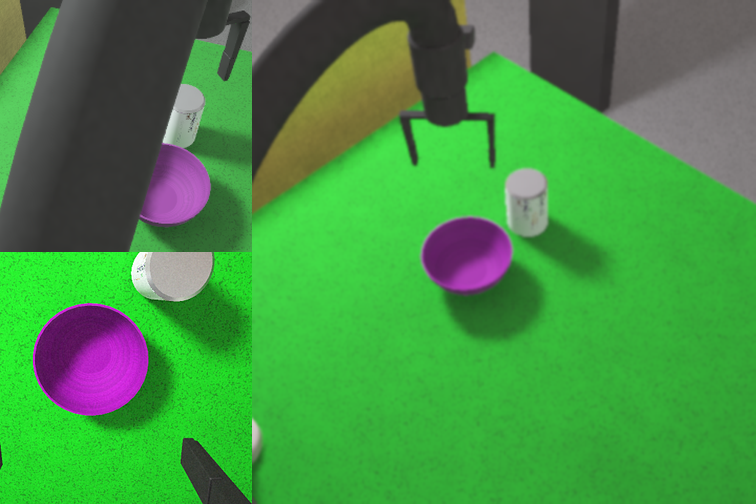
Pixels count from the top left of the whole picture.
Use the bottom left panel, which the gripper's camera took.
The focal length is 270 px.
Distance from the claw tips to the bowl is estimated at 27.0 centimeters.
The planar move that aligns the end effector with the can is 8.6 centimeters right and 11.1 centimeters up.
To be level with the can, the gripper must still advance 16.2 centimeters.
